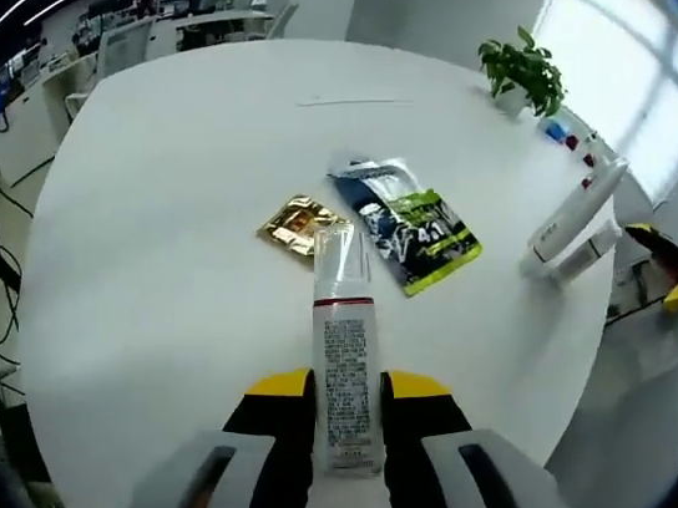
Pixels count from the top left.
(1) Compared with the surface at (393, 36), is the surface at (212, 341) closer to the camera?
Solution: Yes
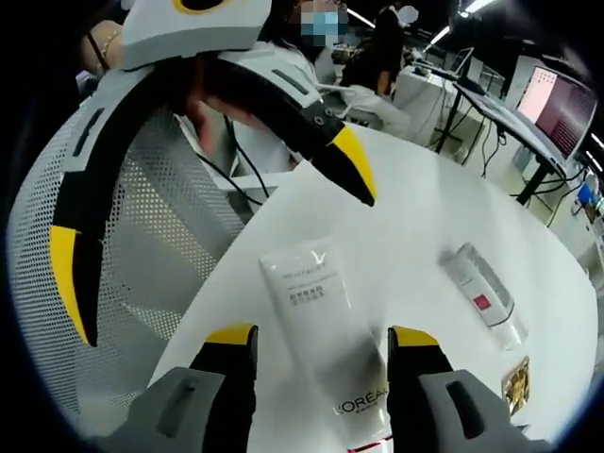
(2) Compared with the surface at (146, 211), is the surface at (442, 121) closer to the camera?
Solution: No
